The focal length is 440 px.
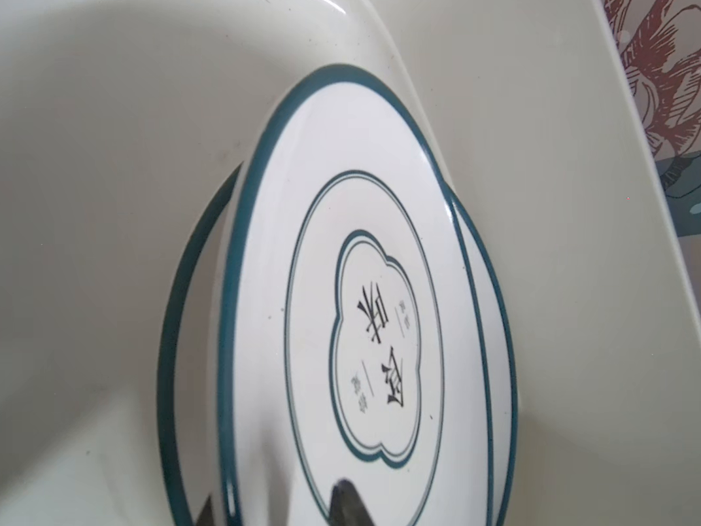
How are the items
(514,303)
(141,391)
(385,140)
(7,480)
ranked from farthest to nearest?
1. (514,303)
2. (385,140)
3. (141,391)
4. (7,480)

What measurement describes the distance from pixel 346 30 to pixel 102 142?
0.411ft

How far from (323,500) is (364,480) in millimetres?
26

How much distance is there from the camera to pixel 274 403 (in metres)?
0.104

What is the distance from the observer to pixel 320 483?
0.395ft

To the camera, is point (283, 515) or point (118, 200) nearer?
point (283, 515)

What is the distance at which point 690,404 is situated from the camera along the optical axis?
0.673 feet

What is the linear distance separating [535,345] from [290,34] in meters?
0.178

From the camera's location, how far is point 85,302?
0.368 ft

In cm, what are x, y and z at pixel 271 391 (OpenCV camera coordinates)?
(-1.9, 2.8, 10.3)

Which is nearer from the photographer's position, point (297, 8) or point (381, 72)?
point (297, 8)

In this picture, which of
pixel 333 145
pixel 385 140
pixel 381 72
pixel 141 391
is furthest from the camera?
pixel 381 72

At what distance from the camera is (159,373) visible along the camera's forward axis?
4.93 inches

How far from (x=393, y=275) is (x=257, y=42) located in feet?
0.322

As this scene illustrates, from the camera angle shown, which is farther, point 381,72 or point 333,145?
point 381,72

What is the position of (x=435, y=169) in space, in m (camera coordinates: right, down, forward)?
(0.036, -0.039, 0.204)

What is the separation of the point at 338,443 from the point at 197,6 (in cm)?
14.2

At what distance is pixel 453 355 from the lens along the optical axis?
20.2cm

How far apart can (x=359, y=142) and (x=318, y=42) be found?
0.062 meters

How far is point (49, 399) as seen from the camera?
103mm

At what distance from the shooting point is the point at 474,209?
0.228 m

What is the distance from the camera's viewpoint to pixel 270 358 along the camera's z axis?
0.344 ft

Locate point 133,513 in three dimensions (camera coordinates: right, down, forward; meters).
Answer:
(-0.060, 0.064, 0.115)
